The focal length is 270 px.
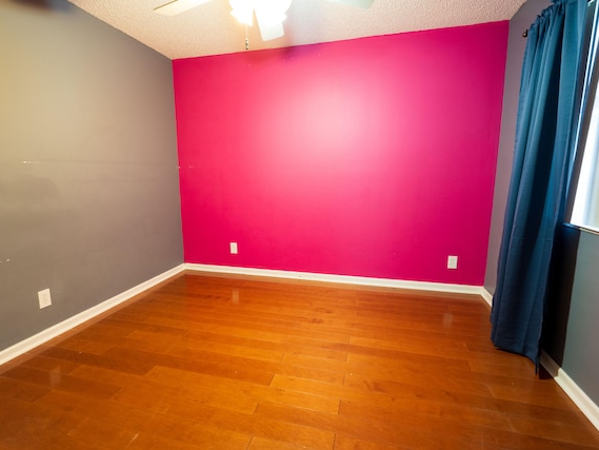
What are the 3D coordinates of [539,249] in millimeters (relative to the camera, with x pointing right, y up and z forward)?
(1333, -135, 1561)

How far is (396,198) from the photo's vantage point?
2601 millimetres

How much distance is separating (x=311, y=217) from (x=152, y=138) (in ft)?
5.74

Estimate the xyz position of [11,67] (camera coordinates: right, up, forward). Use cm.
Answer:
(-172, 94, 159)

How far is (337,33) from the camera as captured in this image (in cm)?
235

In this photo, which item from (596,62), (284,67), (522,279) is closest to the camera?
(596,62)

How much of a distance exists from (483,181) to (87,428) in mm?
3099

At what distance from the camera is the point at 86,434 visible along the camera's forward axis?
45.3 inches

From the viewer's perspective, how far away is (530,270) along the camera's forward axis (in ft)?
5.31

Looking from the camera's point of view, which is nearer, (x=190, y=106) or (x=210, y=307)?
(x=210, y=307)

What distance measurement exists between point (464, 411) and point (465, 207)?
1732 mm

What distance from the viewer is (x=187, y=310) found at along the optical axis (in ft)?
7.43

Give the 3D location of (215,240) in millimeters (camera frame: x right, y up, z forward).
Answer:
(-964, -181, 3111)

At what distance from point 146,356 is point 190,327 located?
375 mm

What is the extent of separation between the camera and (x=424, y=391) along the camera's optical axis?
55.9 inches

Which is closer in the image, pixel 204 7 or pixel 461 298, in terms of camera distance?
pixel 204 7

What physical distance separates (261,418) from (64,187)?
199 cm

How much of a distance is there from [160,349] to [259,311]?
0.76m

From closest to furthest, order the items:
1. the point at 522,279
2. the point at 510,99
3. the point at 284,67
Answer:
the point at 522,279
the point at 510,99
the point at 284,67

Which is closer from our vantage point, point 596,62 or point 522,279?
point 596,62

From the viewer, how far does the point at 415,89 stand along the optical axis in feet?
7.94

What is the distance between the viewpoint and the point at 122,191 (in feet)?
7.73

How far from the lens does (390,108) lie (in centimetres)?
248
